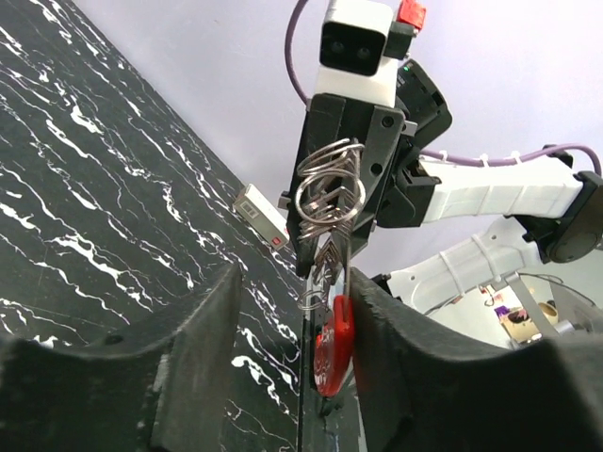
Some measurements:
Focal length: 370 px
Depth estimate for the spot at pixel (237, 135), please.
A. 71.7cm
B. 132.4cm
A
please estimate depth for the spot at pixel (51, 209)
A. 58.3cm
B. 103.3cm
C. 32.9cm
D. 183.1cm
C
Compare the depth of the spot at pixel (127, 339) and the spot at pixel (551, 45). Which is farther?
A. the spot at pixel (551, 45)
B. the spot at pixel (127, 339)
A
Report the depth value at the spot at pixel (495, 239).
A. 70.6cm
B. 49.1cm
B
